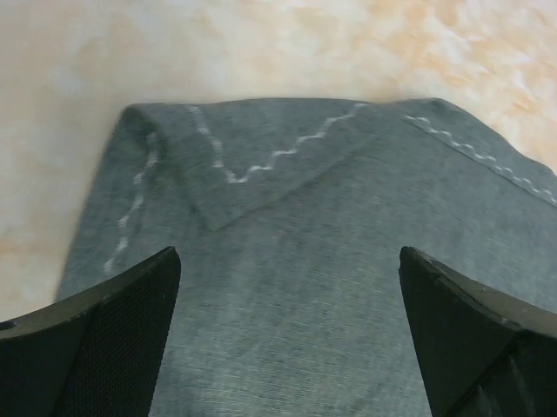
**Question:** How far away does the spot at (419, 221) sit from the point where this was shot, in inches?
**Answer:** 10.2 inches

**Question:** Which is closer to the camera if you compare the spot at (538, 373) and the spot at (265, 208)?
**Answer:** the spot at (538, 373)

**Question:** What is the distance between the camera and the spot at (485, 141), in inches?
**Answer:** 11.1 inches

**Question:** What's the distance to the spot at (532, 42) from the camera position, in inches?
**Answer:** 11.9 inches

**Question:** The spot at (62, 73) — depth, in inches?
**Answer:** 7.2 inches

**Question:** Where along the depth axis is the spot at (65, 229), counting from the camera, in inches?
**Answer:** 7.2 inches

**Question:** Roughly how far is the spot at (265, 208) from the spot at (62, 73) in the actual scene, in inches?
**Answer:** 4.8 inches

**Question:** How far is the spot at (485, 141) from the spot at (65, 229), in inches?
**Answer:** 11.2 inches

